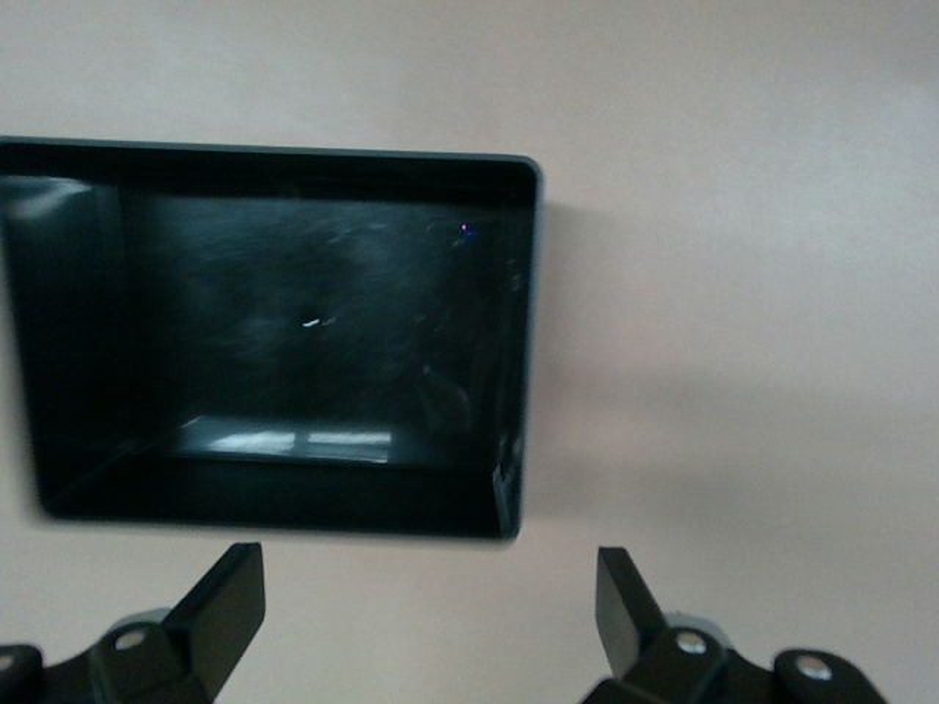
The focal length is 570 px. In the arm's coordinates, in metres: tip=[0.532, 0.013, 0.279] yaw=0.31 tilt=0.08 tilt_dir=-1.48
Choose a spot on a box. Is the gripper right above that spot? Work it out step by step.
Box: at (301, 345)
Going straight down, the gripper lands at: (461, 360)
Error right in the picture ≈ -0.124 m
Error up in the picture ≈ 0.013 m
Picture right, in the arm's axes = (cos(yaw), sin(yaw)) = (cos(0.31), sin(0.31)) = (0.952, 0.305)
Picture up, in the arm's axes = (-sin(yaw), cos(yaw)) = (-0.305, 0.952)
Move = error right × picture right + error up × picture up = -0.124 × (0.952, 0.305) + 0.013 × (-0.305, 0.952) = (-0.122, -0.025) m
New position = tip + move = (0.532, 0.013) + (-0.122, -0.025) = (0.410, -0.012) m
Distance to move = √((-0.122)² + (-0.025)²) = 0.125 m
Lined up (within 0.02 m)? 0.125 ≥ 0.02, so no
